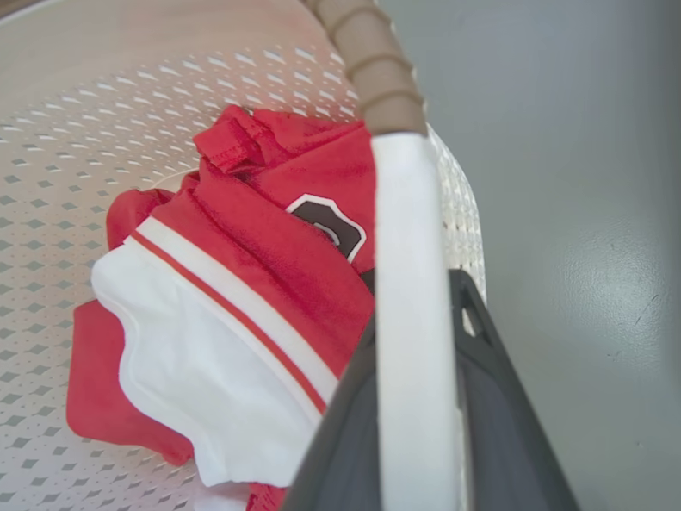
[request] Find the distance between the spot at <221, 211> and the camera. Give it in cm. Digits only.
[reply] 18.4
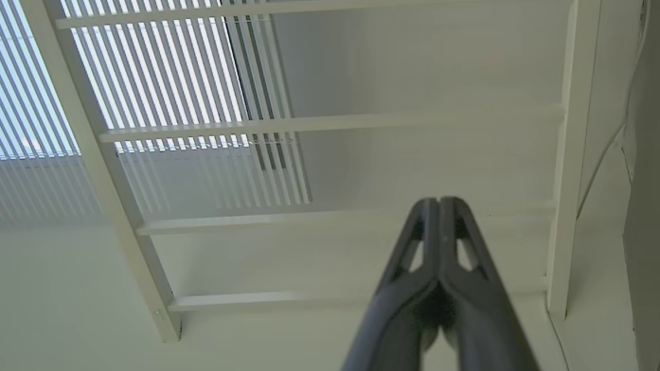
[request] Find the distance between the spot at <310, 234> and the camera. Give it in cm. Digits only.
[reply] 108.2
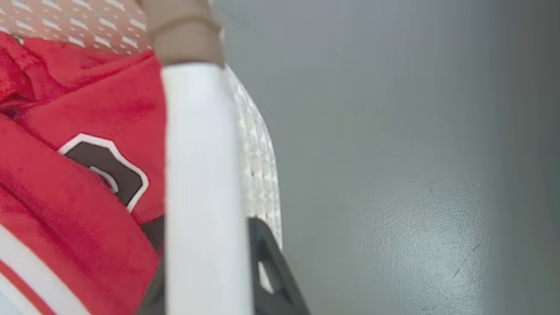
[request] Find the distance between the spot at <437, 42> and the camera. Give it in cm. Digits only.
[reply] 24.5
